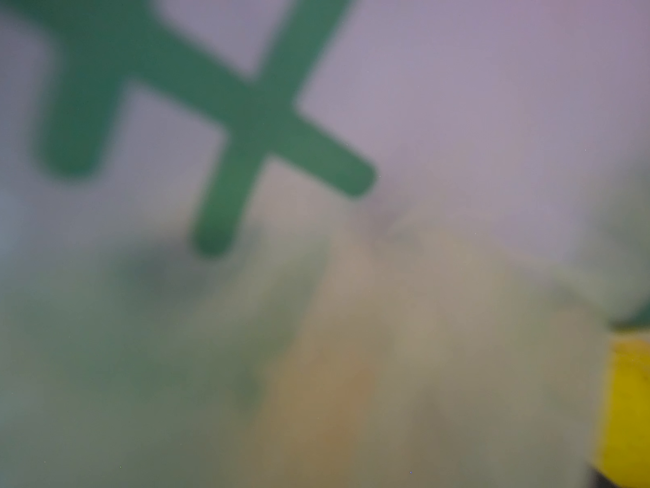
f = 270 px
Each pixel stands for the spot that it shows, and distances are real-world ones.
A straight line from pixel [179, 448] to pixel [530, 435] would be nine centimetres long.
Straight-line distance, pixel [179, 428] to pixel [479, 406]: thirteen centimetres.
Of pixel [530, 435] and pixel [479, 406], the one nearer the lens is pixel [530, 435].
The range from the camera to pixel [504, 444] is eight centimetres.
